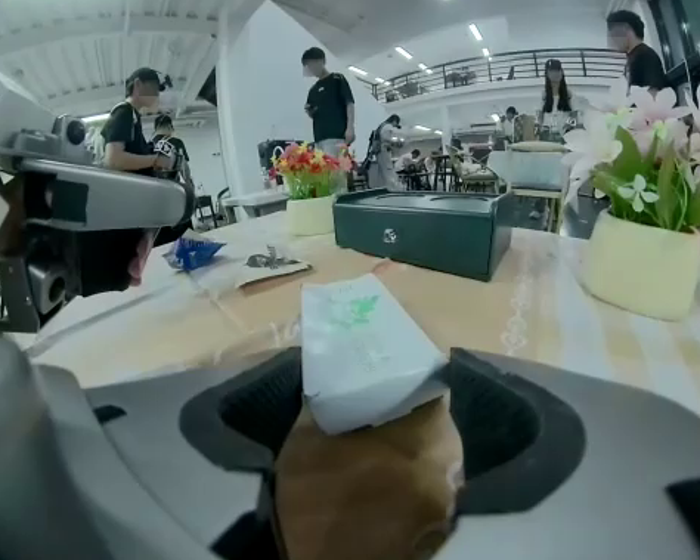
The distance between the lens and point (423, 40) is 3937mm.
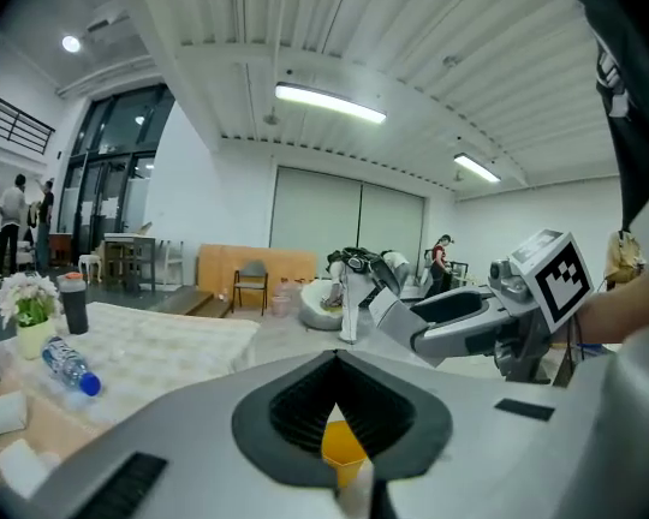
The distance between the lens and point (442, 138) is 2070mm.
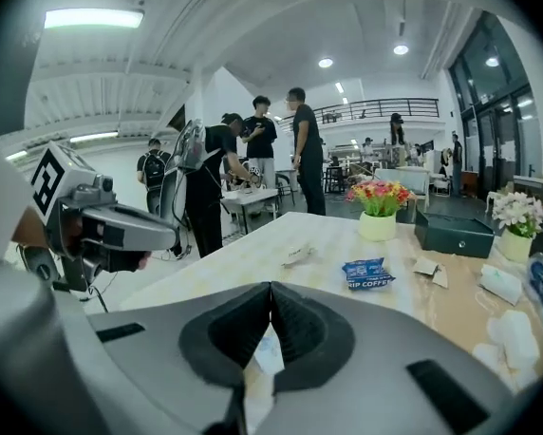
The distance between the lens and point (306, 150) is 1441mm.
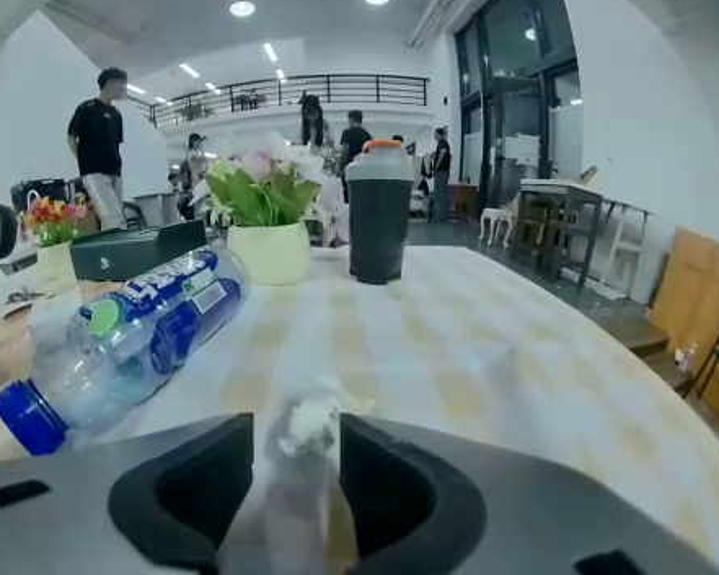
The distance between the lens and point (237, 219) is 288mm.
